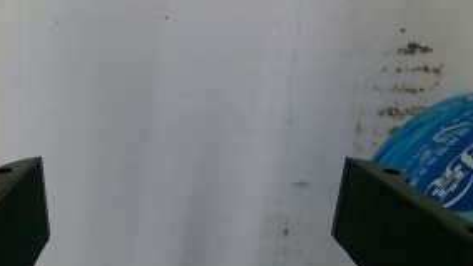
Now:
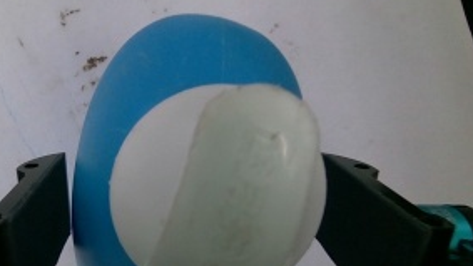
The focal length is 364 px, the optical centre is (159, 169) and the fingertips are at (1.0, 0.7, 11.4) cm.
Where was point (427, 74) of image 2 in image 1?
out of view
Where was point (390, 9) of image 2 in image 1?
out of view
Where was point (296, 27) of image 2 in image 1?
out of view
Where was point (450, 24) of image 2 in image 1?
out of view
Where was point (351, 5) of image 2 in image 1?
out of view
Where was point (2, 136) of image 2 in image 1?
[271, 75]
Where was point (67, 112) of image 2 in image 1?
[351, 86]
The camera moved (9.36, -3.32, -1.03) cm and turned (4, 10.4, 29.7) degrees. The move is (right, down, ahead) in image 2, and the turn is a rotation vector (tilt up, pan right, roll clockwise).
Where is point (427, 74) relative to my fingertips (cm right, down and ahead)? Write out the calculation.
In image 1: out of view, so can't triangulate
Depth by eye: about 23.6 cm
Right of the camera: about 17.6 cm
Down from the camera: about -6.2 cm
Offset = (right, down, depth) - fingertips = (17.6, -6.2, 23.6) - (1.0, 0.7, 11.4) = (16.6, -6.9, 12.2) cm
If I closed now, would that point be between the fingertips? no
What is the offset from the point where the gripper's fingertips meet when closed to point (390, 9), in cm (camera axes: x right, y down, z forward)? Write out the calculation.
In image 1: out of view, so can't triangulate
Depth by eye: about 22.9 cm
Right of the camera: about 14.7 cm
Down from the camera: about -10.2 cm
Offset = (right, down, depth) - fingertips = (14.7, -10.2, 22.9) - (1.0, 0.7, 11.4) = (13.7, -10.9, 11.5) cm
If I closed now, would that point be between the fingertips? no
